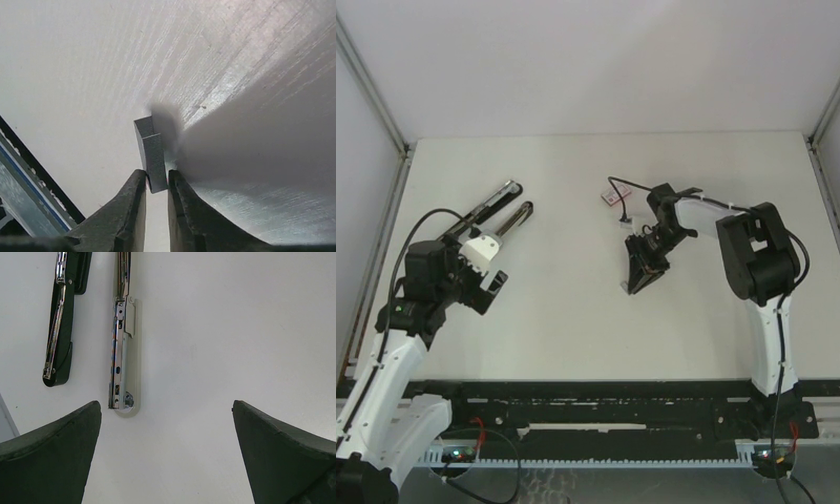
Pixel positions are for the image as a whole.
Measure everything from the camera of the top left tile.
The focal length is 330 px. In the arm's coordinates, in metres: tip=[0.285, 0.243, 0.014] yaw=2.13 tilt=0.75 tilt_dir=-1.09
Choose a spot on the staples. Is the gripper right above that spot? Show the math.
Staples: at (150, 151)
Spot straight below the gripper: (164, 169)
Gap right in the picture ~ -0.001 m
Gap up in the picture ~ 0.019 m
Picture right, in the arm's axes = (cos(yaw), sin(yaw)) = (cos(2.13), sin(2.13)) = (-0.531, 0.848)
Picture up, in the arm's axes = (-sin(yaw), cos(yaw)) = (-0.848, -0.531)
Move = gap right * picture right + gap up * picture up = -0.001 * (-0.531, 0.848) + 0.019 * (-0.848, -0.531) = (-0.016, -0.011) m
Goal = tip + move = (0.285, 0.243) + (-0.016, -0.011) = (0.269, 0.232) m
Distance to move = sqrt((-0.016)**2 + (-0.011)**2) = 0.019 m
Lined up (within 0.02 m)? 0.019 < 0.02, so yes
